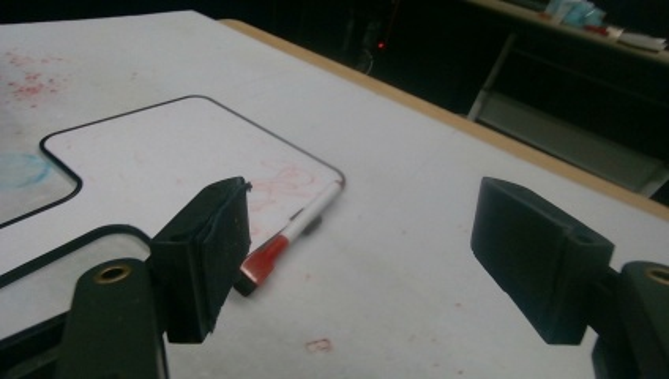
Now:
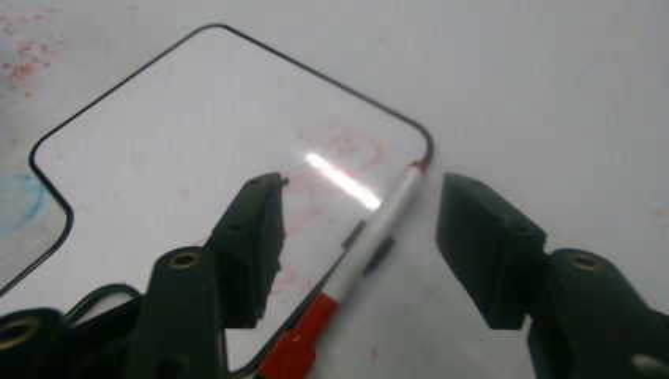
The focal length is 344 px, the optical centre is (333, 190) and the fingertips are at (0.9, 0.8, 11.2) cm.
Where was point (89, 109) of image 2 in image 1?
[95, 124]
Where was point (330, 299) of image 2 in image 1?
[285, 238]
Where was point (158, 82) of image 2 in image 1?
[156, 119]
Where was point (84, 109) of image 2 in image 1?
[90, 123]
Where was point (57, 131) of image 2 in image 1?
[65, 132]
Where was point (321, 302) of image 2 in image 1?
[280, 239]
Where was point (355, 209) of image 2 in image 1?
[298, 202]
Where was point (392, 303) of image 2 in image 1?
[319, 252]
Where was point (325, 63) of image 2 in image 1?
[280, 131]
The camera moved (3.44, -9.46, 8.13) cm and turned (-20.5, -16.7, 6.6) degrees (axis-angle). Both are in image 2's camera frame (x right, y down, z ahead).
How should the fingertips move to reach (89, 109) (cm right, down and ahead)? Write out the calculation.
Same point in image 1: (95, 124)
Lens distortion: small
Without the rotation = (95, 124) rotated by (20.5, 16.7, -6.6) degrees = (191, 25)
Shift in x = 191 - 89 = 102 px
Pixels from centre = 191 - 333 = -142 px
Depth = (focal length * move right - pixels from centre * move ahead) / shift = (344 * 3.44 - (-142) * 8.13) / 102 = (1183.36 - (-1154.46)) / 102 = 2337.82 / 102 = 22.9 cm
Right of the camera: about -16.5 cm
Down from the camera: about -5.4 cm
From the fingertips = (right, down, depth) - fingertips = (-16.5, -5.4, 22.9) - (0.9, 0.8, 11.2) = (-17.4, -6.2, 11.7) cm
Is that point where the fingertips would close? no
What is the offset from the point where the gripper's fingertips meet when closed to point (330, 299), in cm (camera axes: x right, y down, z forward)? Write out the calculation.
Same point in image 1: (285, 238)
Lens distortion: small
Without the rotation = (285, 238) rotated by (20.5, 16.7, -6.6) degrees = (386, 112)
Shift in y = 112 - 299 = -187 px
Pixels from centre = 112 - 190 = -78 px
Depth = (focal length * move down - pixels from centre * move ahead) / shift = (344 * (-9.46) - (-78) * 8.13) / (-187) = (-3254.24 - (-634.14)) / (-187) = -2620.1 / (-187) = 14.0 cm
Right of the camera = (x - centre x) * depth / focal length = (330 - 333) * 14.0 / 344 = -0.1 cm
Down from the camera = (y - centre y) * depth / focal length = (299 - 190) * 14.0 / 344 = 4.4 cm
From the fingertips = (right, down, depth) - fingertips = (-0.1, 4.4, 14.0) - (0.9, 0.8, 11.2) = (-1.0, 3.6, 2.8) cm
Is that point where the fingertips would close? no
